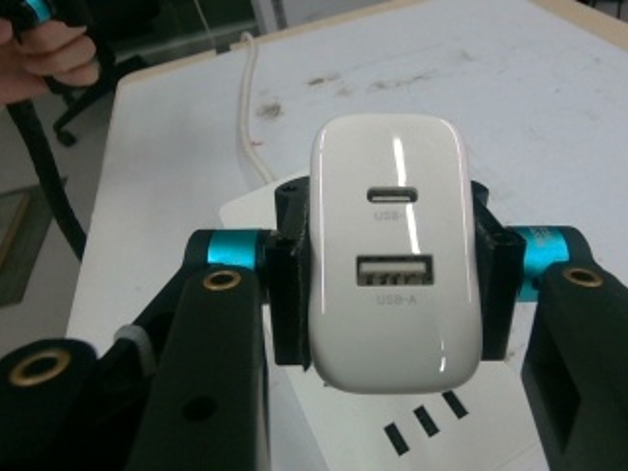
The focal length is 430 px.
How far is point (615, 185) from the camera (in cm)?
28.6
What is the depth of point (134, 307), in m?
0.278
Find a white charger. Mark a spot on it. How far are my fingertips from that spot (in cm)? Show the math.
Where the fingertips would meet: pixel (376, 259), depth: about 11.2 cm
White charger: pixel (393, 297), depth: about 9.0 cm
Ahead = object depth - fingertip depth = 9.0 - 11.2 = -2.2 cm
Right of the fingertips: about 0.2 cm
Down from the fingertips: about 0.7 cm
Straight-line distance = sqrt(ahead^2 + right^2 + down^2) = sqrt((-2.2)^2 + 0.2^2 + 0.7^2) = 2.3 cm
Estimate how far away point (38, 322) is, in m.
1.187
